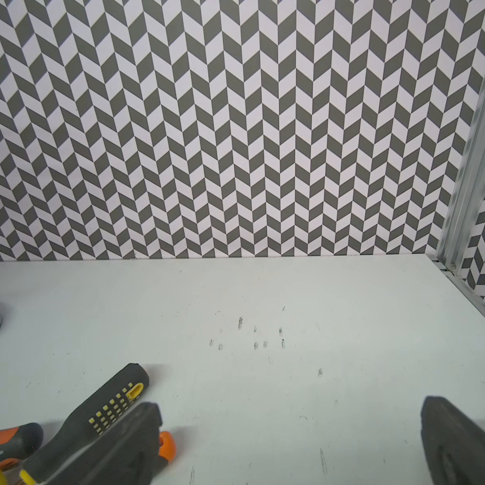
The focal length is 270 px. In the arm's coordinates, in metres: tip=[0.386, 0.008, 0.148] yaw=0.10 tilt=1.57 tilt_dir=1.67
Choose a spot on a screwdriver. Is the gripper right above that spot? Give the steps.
Screwdriver: at (4, 447)
Going straight down, the gripper lands: below the picture
Gap right in the picture ≈ -0.203 m
Gap up in the picture ≈ 0.054 m
Picture right, in the arm's axes = (cos(yaw), sin(yaw)) = (cos(0.10), sin(0.10)) = (0.995, 0.100)
Picture up, in the arm's axes = (-sin(yaw), cos(yaw)) = (-0.100, 0.995)
Move = gap right * picture right + gap up * picture up = -0.203 * (0.995, 0.100) + 0.054 * (-0.100, 0.995) = (-0.207, 0.033) m
New position = tip + move = (0.386, 0.008) + (-0.207, 0.033) = (0.179, 0.041) m
Length of the move = sqrt((-0.207)^2 + 0.033^2) = 0.210 m
Lined up (within 0.02 m)? 0.210 >= 0.02, so no
